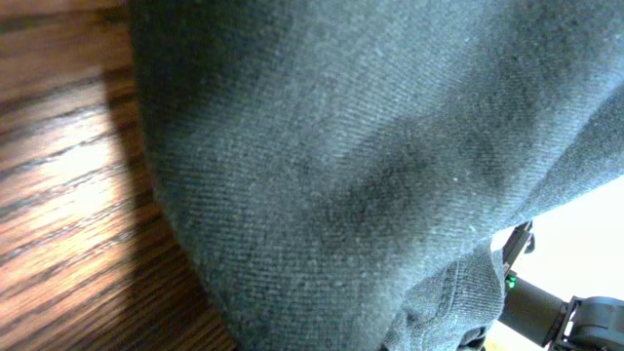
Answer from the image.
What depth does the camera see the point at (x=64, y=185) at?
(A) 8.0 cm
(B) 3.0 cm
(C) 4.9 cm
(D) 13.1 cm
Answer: (C)
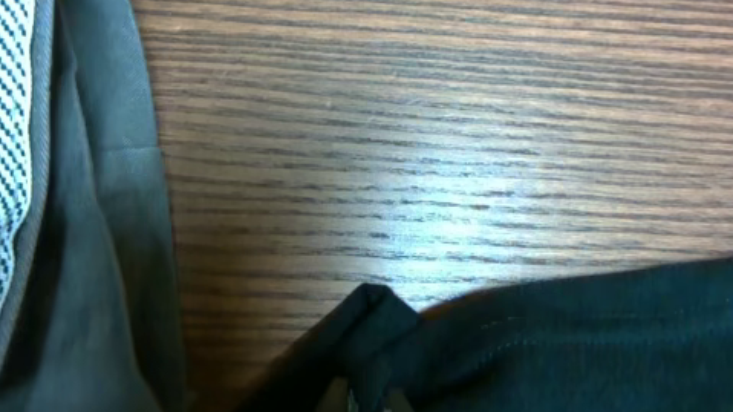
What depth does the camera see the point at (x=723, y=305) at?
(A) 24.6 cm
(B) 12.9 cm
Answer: (B)
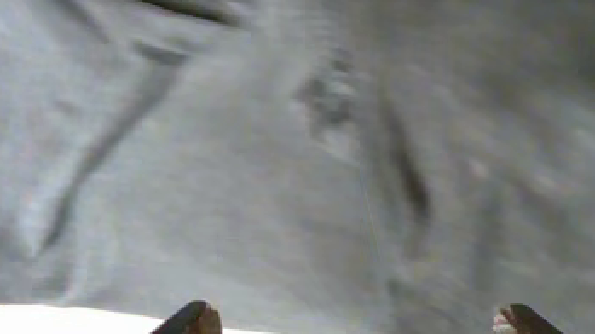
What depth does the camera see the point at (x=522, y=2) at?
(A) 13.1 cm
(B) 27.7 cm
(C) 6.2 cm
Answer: (A)
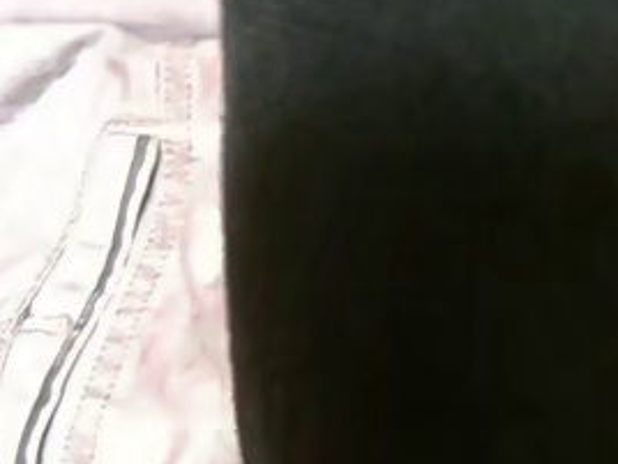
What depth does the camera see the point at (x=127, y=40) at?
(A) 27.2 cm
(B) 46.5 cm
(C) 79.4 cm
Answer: (A)
